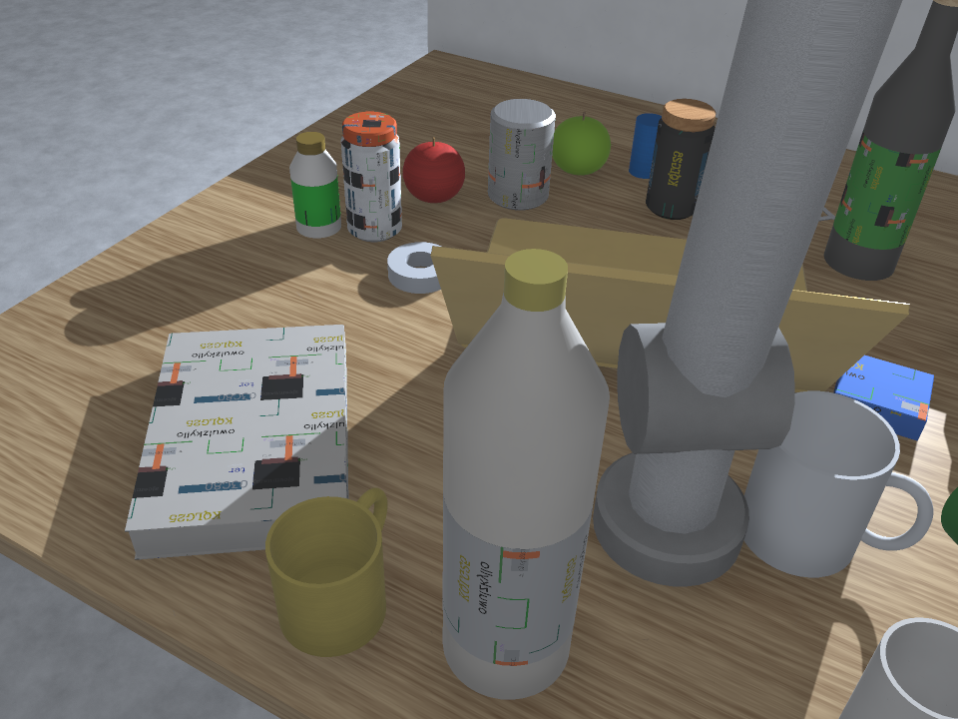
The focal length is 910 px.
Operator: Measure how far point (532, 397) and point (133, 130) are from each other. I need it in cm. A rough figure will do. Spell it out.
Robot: Two hundred forty-eight centimetres
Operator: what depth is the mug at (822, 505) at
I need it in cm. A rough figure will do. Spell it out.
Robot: Sixty-three centimetres
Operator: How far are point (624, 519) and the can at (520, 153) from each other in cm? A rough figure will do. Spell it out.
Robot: Fifty centimetres
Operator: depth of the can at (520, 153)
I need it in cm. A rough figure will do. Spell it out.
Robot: One hundred three centimetres
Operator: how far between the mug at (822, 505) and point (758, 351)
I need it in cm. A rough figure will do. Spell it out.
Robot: Fifteen centimetres
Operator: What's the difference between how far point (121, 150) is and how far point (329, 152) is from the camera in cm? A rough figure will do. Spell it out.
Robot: One hundred thirty-three centimetres
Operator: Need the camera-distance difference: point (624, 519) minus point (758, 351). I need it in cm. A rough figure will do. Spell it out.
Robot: Twelve centimetres
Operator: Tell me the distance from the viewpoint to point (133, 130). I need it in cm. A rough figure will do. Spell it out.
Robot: Two hundred sixty-one centimetres
